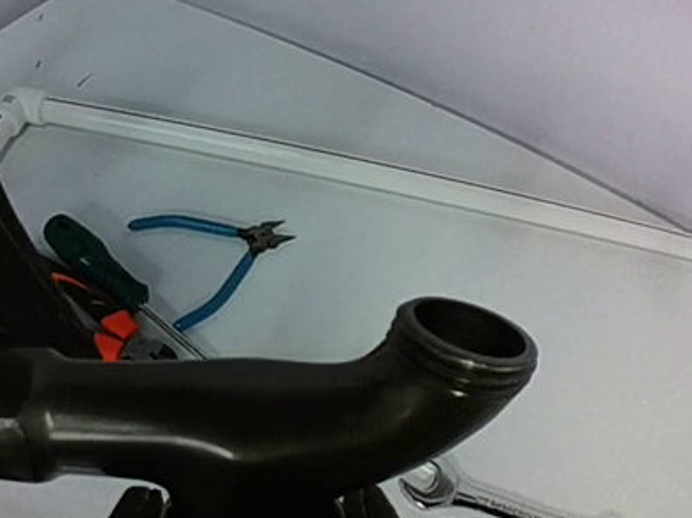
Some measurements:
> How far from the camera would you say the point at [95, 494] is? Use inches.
about 13.1 in
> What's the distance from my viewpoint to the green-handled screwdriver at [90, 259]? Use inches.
about 15.9 in
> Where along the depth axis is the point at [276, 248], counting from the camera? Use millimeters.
about 477 mm
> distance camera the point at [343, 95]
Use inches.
about 24.1 in
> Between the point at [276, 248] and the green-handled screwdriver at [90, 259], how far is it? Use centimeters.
about 14.6 cm
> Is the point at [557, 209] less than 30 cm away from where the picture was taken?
no
